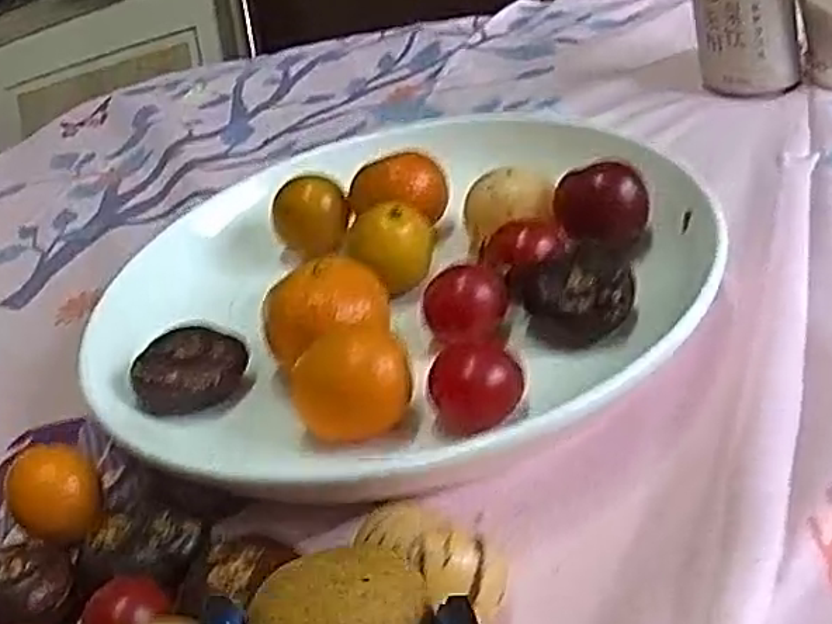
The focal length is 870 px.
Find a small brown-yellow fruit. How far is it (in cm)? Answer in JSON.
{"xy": [339, 623], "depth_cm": 11.6}
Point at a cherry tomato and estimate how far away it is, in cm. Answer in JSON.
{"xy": [472, 381], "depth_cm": 26.5}
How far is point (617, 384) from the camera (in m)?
0.24
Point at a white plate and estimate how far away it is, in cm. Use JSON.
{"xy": [214, 262], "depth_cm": 40.8}
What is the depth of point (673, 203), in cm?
32.7
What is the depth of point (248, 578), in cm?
24.0
